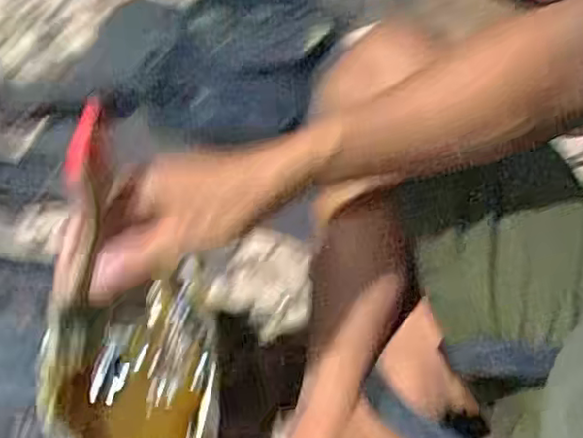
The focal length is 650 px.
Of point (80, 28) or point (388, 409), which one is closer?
point (388, 409)

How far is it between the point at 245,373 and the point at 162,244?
26.0cm

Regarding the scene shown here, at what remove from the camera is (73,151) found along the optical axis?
397mm

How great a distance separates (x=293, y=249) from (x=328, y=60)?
0.870 ft

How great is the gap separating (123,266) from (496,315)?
0.918 ft

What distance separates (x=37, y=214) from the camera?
0.720 metres

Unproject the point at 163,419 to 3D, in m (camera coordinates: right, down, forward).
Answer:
(-0.107, 0.167, 0.540)

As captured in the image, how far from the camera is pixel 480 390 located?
48.4 centimetres

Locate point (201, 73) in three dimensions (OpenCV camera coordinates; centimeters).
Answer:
(-10.6, -17.0, 77.0)

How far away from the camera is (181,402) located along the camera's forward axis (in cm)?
56.2

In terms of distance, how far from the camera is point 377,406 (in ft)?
1.620

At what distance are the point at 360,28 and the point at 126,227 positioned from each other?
20.46 inches

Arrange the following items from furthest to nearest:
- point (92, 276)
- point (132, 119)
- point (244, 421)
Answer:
point (132, 119), point (244, 421), point (92, 276)

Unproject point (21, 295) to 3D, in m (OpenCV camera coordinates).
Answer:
(-0.266, 0.076, 0.648)

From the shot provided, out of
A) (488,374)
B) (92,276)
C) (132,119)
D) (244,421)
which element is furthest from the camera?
(132,119)

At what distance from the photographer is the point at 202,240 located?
42.5 centimetres

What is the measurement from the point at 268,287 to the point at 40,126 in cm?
33.3

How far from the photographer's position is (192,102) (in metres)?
0.783

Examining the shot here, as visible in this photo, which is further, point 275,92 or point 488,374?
point 275,92

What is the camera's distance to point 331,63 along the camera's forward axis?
81.4 cm

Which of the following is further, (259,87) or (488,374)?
(259,87)

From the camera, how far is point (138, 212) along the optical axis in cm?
41.5

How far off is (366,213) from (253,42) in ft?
1.193
